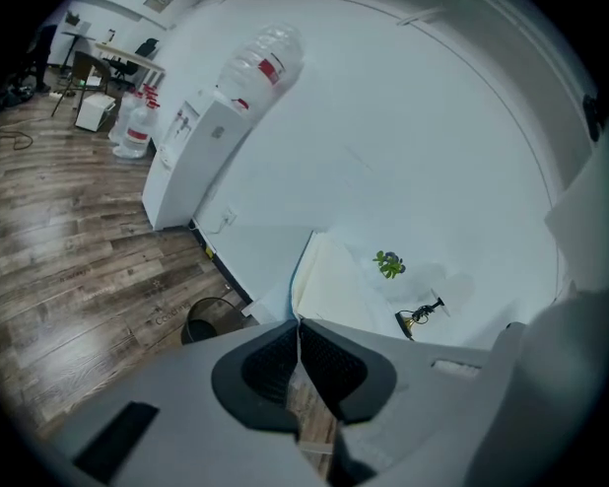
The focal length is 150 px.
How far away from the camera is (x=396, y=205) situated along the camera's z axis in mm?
599

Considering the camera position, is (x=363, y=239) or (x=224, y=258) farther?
(x=224, y=258)

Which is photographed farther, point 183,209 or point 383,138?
point 183,209

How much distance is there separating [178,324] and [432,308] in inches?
47.75

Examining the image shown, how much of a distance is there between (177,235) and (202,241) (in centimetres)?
18.0

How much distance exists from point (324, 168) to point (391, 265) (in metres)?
0.514

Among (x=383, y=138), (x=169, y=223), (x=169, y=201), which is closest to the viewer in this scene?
(x=383, y=138)

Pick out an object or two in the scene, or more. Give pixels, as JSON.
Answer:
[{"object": "notebook", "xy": [335, 291]}, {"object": "dark bin", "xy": [210, 320]}]

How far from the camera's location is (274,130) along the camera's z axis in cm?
66.7

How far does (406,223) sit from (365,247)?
224 mm

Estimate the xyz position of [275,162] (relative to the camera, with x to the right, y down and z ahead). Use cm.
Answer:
(-14.8, -41.9, 70.1)

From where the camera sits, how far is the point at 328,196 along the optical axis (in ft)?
2.201

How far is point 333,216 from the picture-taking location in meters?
0.684

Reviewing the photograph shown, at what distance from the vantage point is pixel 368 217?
0.644 meters

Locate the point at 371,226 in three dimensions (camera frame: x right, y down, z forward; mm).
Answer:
(305, -79, 649)

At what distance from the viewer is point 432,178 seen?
0.527 meters

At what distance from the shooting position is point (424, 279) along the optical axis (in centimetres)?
62.5

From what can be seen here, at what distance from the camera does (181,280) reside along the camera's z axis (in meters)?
0.700
